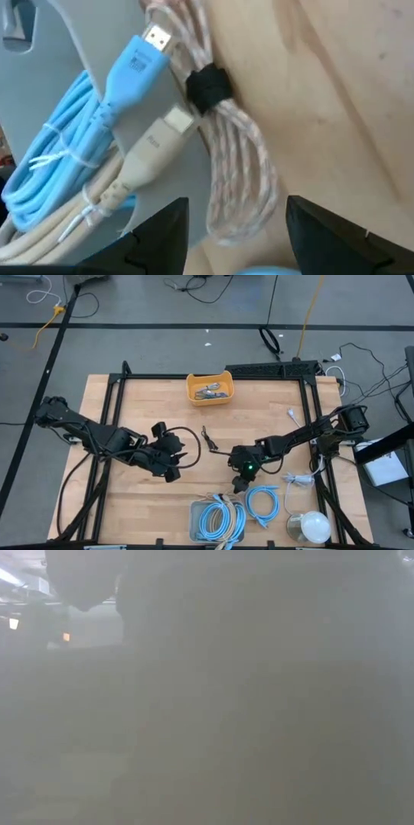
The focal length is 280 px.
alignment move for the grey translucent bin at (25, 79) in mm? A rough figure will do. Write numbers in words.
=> one hundred seventy-two millimetres to the left; thirty-five millimetres up
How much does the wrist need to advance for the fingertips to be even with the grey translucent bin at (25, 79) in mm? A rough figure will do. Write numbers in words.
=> one hundred fifty-eight millimetres
